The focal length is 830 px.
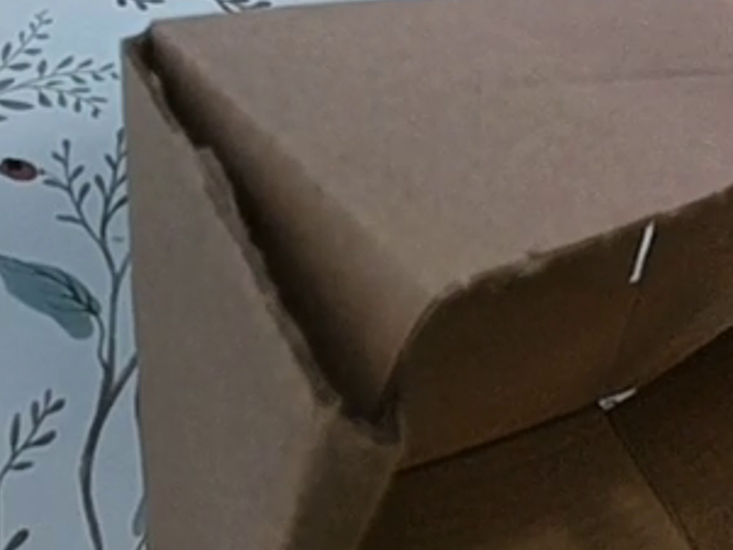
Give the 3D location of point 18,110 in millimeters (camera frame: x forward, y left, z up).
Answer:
(185, 84, 39)

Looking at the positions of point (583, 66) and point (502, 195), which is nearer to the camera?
point (502, 195)

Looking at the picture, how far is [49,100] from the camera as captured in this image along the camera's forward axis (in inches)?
7.47

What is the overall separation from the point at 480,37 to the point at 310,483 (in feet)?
0.199

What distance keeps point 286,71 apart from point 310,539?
0.044 m

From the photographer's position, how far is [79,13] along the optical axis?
207 mm

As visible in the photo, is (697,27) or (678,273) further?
(678,273)

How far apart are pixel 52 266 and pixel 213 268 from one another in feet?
0.377

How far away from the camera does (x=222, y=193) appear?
2.60 inches

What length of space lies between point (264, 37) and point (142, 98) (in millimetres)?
15

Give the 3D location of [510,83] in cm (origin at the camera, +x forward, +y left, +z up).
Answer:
(8.2, -1.5, 1.9)

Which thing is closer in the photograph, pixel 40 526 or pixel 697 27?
pixel 697 27

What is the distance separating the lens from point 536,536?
0.545ft

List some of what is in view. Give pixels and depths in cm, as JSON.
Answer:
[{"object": "paper box", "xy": [490, 191], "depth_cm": 6.2}]

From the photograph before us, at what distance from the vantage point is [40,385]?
6.12 inches

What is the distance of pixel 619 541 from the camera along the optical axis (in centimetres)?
17.0

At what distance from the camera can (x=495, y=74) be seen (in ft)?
0.275

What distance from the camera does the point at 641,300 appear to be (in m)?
0.178
